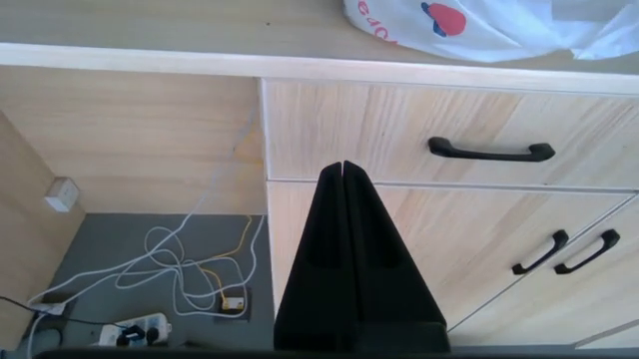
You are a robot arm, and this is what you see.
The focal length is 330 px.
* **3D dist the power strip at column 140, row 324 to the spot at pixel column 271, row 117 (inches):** 36.1
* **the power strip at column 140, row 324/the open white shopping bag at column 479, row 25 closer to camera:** open white shopping bag
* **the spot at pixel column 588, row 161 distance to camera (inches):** 13.7
